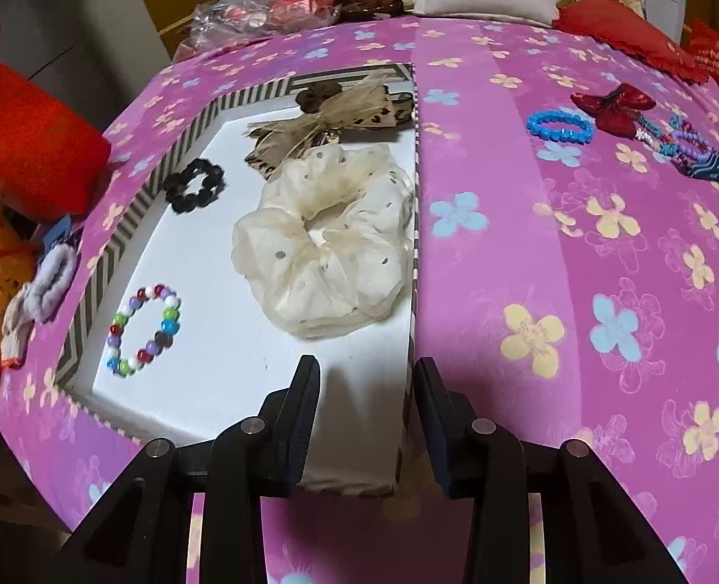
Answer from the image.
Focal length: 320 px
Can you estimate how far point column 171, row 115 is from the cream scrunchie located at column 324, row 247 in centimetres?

46.3 cm

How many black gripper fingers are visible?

Two

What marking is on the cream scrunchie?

Small dark dots

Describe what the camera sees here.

A shallow open box holding hair accessories and beaded bracelets sits on a brightly coloured floral cloth. More accessories lie on the cloth to the right, and red items are at the edges of the view. Two black gripper fingers reach in from the bottom.

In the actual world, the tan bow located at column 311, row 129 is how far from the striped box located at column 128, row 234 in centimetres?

17.1 cm

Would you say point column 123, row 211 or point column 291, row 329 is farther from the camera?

Point column 123, row 211

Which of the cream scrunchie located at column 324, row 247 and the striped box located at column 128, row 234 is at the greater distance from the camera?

The striped box

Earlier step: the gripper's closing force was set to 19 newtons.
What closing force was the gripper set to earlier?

The gripper's closing force was set to 19 newtons.

